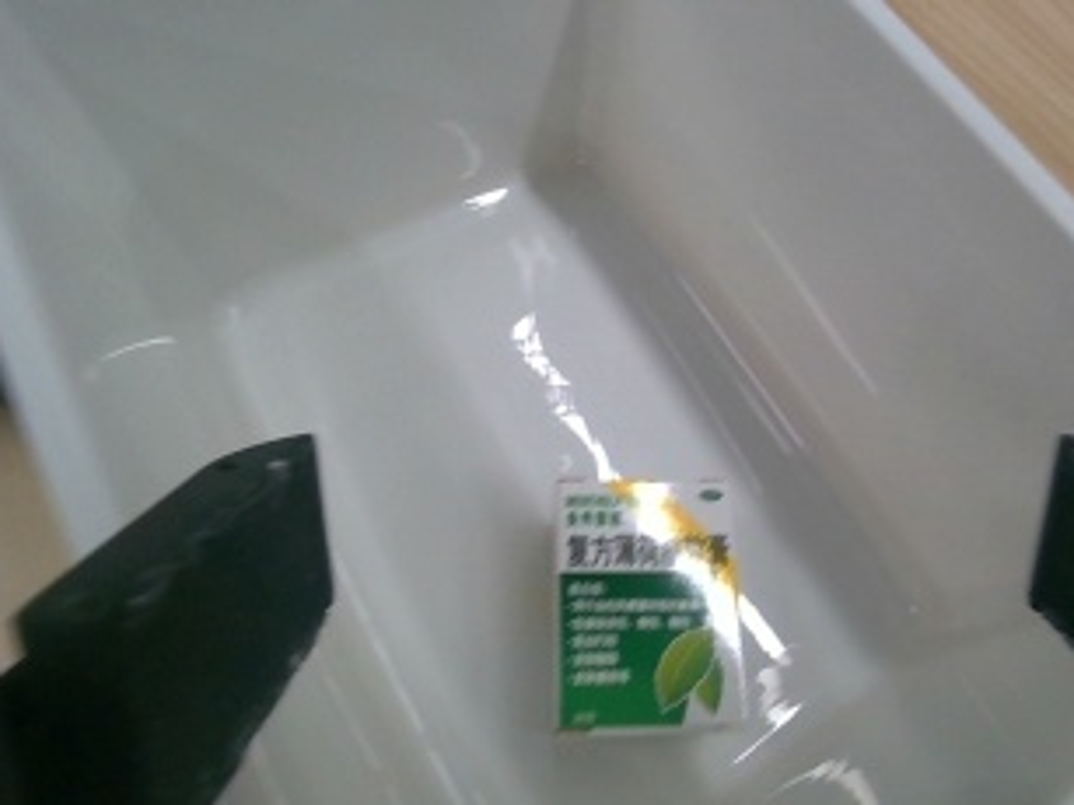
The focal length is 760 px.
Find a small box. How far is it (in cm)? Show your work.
Pixel: (652, 670)
Endpoints: (645, 480), (651, 728)
Size in pixels = √((651 - 645)² + (728 - 480)²) = 248 px
Actual size ≈ 6.6 cm
Depth = focal length × actual size / size in pixels = 760 × 6.6 / 248 = 20.2 cm
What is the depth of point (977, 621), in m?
0.229
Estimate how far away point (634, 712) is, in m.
0.197
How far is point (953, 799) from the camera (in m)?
0.222
